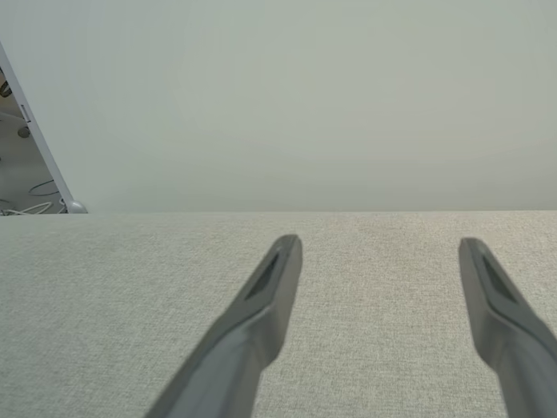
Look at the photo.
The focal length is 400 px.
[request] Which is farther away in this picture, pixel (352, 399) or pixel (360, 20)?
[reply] Pixel (360, 20)
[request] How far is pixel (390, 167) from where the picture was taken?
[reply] 647mm
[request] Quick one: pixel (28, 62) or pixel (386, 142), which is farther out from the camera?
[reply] Pixel (28, 62)
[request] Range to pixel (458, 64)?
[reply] 527mm
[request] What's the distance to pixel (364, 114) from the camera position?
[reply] 620mm
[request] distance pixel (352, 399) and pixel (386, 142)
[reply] 468mm
